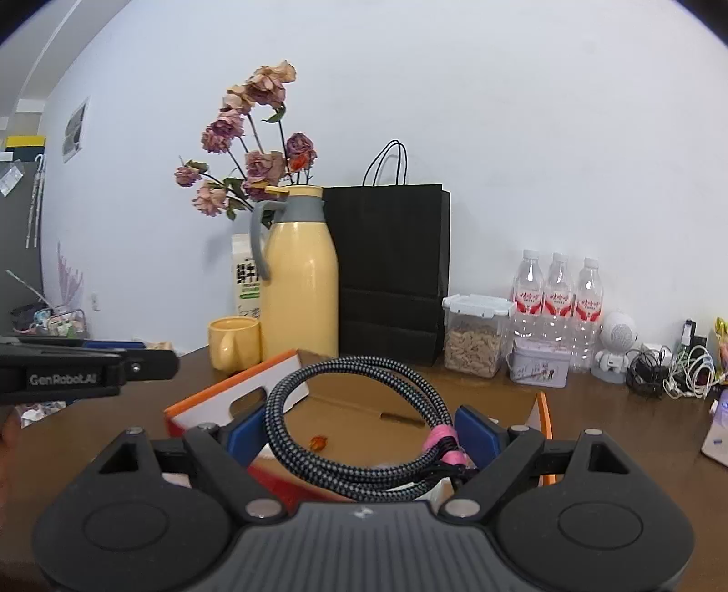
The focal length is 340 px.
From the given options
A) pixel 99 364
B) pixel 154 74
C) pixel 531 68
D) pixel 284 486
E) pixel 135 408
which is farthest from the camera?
pixel 154 74

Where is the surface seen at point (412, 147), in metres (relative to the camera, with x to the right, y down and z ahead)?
(0.101, -0.386, 0.646)

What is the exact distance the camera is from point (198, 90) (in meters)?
0.81

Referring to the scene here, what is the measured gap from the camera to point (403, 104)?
2.047 ft

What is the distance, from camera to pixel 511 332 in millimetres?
595

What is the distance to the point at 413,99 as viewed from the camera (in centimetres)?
61.2

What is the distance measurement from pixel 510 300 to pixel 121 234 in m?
1.42

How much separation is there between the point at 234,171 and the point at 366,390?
0.74m

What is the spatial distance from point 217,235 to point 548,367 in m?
0.90

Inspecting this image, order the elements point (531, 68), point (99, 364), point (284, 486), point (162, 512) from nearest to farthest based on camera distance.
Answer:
point (162, 512)
point (99, 364)
point (284, 486)
point (531, 68)

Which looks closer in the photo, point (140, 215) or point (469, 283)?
point (469, 283)

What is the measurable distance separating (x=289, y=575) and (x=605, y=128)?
0.81 m

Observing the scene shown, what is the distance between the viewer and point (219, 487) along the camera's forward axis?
0.06m

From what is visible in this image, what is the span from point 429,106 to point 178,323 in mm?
1011

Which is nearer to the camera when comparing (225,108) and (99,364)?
(99,364)

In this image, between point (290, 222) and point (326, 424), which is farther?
point (290, 222)

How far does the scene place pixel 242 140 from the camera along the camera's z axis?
78.8 cm

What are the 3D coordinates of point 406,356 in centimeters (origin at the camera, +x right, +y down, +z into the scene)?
(7.9, 5.3, 63.5)

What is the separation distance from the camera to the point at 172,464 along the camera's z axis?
7.8cm

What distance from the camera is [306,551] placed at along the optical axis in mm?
45

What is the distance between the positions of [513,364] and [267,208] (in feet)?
1.60

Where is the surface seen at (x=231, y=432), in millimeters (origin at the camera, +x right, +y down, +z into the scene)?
(-44, 34, 103)

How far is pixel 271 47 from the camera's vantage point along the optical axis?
0.69m
